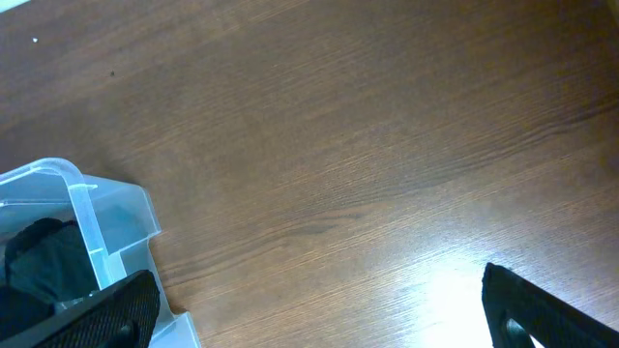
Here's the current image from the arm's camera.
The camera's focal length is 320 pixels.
Q1. How far forward must the end effector still travel before its fingertips come level with the container at (45,188)?
A1. 0.202 meters

Q2. What's the left-right separation from the fingertips to the container at (45,188)?
A2. 0.262 meters to the left

